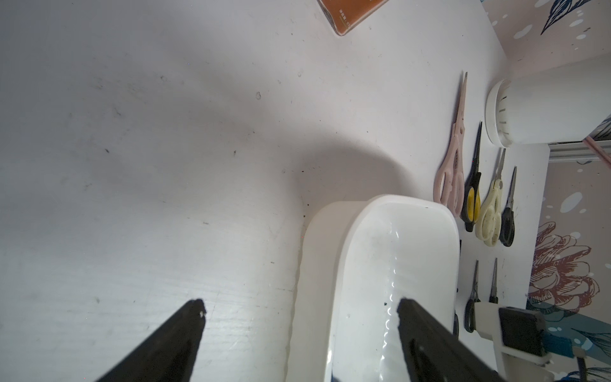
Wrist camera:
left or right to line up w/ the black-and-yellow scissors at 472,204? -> Right.
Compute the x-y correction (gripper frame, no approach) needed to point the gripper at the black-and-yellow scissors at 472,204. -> 11.1 inches right, then 3.8 inches down.
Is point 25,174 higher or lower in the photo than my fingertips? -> Higher.
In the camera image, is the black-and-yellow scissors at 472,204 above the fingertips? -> Yes.
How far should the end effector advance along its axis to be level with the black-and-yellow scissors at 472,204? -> Around 9.4 inches.
